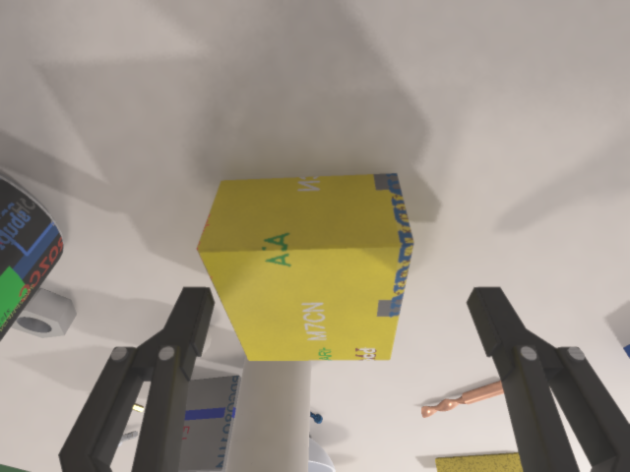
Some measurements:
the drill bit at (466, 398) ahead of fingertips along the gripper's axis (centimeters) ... 2
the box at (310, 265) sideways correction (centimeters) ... left 1
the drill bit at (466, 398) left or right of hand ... right
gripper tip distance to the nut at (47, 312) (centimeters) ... 15
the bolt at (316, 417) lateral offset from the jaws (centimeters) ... left 1
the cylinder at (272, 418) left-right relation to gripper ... left
